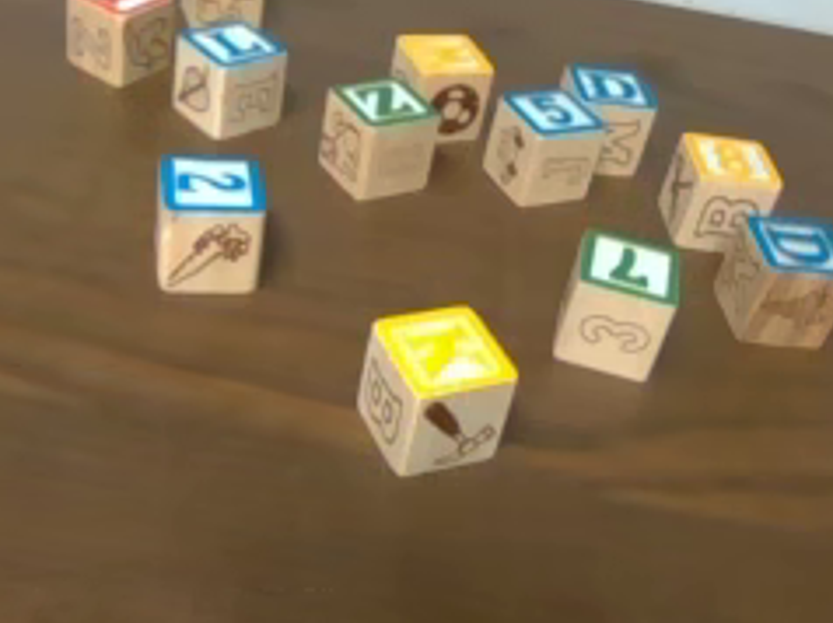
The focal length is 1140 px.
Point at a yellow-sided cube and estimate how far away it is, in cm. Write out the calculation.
Position in the image: (439, 379)
Edge pixels: (357, 402), (516, 377)
Size in the image = √((516 - 357)² + (402 - 377)²) = 161 px
Physical size ≈ 4.5 cm
Distance = focal length × physical size / size in the image = 1140 × 4.5 / 161 = 31.9 cm
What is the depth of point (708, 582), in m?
0.291
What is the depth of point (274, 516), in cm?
28.7
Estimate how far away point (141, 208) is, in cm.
38.0
